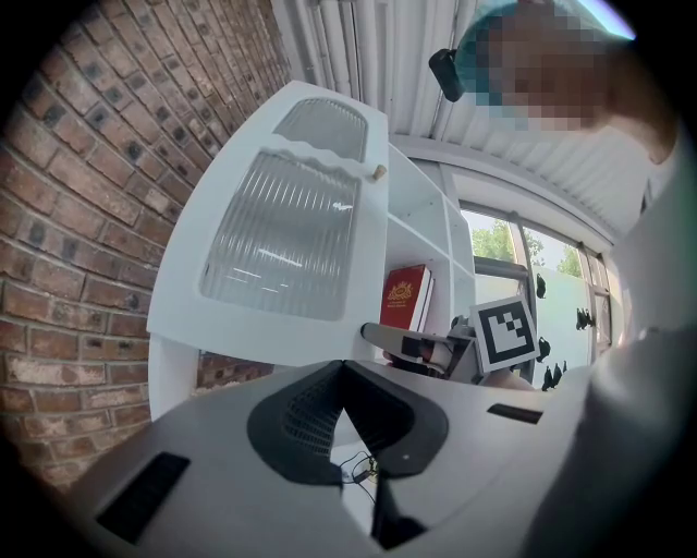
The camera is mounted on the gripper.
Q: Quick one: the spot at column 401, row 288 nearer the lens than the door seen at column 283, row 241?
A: No
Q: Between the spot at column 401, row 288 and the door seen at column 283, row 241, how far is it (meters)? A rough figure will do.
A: ~0.45 m
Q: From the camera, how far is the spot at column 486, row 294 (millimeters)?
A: ~1204 mm
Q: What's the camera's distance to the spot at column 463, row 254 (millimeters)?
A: ~720 mm
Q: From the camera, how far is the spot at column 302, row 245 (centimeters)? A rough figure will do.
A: ~23 cm
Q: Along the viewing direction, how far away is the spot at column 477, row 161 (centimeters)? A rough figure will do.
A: ~103 cm
